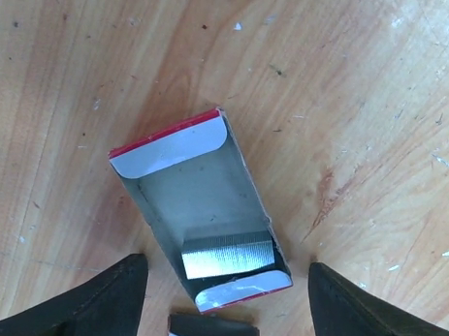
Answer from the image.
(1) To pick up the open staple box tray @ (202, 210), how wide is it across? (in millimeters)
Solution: 41 mm
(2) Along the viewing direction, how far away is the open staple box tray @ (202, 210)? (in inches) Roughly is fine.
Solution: 5 in
